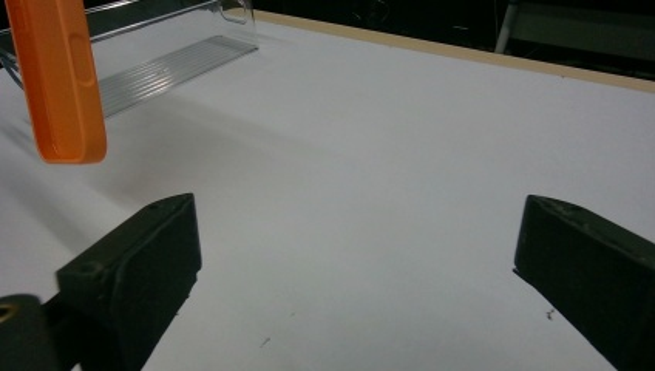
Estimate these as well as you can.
depth from camera for point column 442, row 48
Give it in cm. Roughly is fine. Answer in a sentence. Answer: The range from the camera to point column 442, row 48 is 48 centimeters.
Is point column 546, row 320 out past 40 centimeters from the camera? Answer: No.
Depth to point column 447, row 302, please. Give it in cm. Roughly is fine. Answer in a sentence. Answer: Seen from the camera, point column 447, row 302 lies at a depth of 18 centimeters.
Which of point column 78, row 76 and point column 377, row 116 is at the greater distance from the camera? Answer in a sentence. Answer: Of point column 78, row 76 and point column 377, row 116, the more distant from the viewpoint is point column 377, row 116.
Depth to point column 116, row 101, please. Give it in cm. Roughly is fine. Answer in a sentence. Answer: The camera is separated from point column 116, row 101 by 36 centimeters.
How far does point column 339, row 107 lie from the point of view of this shot? Give it in cm. Roughly is fine. Tell me briefly. Answer: The depth at point column 339, row 107 is 33 centimeters.
